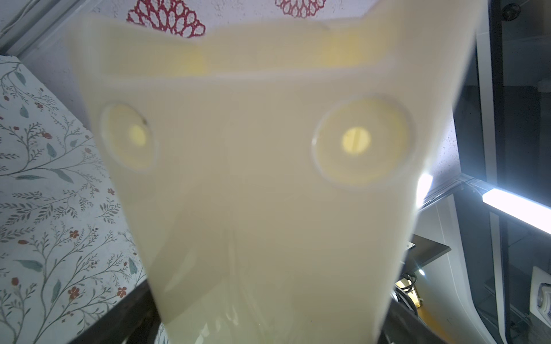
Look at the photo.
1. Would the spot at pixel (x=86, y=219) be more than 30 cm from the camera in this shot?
Yes.
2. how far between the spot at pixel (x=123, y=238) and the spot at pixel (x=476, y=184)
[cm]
112.7
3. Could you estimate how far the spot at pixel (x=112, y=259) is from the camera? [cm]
37.4
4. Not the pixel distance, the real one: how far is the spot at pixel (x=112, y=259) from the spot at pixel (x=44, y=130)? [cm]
28.3
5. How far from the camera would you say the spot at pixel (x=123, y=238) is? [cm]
41.8
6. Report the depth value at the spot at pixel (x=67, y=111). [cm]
46.8
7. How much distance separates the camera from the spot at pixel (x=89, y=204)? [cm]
39.0
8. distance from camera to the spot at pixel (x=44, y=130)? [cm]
39.0
